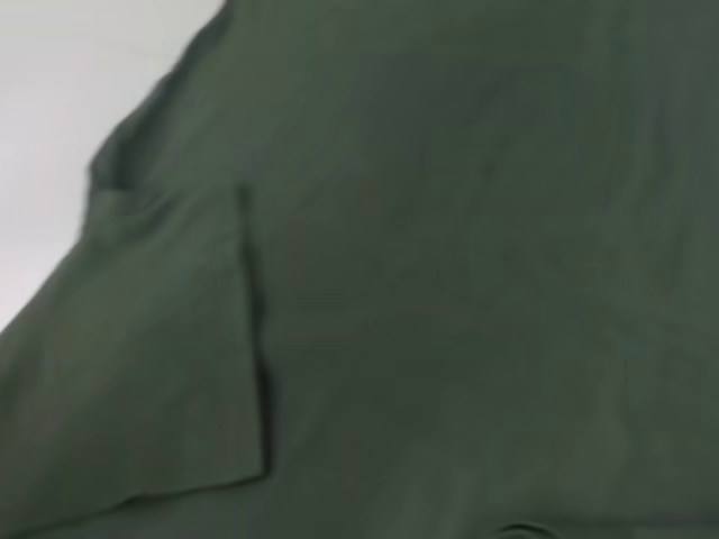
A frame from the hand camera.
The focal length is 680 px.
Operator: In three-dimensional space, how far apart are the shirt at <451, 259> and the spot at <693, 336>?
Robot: about 11.5 cm
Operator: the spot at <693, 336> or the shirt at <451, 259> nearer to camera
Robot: the spot at <693, 336>
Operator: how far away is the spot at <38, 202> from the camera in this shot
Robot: about 47.4 cm
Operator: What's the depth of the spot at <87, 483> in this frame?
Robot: about 34.1 cm
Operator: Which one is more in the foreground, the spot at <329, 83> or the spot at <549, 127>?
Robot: the spot at <549, 127>
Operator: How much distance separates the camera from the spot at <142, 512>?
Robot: about 32.5 cm
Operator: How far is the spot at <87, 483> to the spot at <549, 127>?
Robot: about 30.2 cm
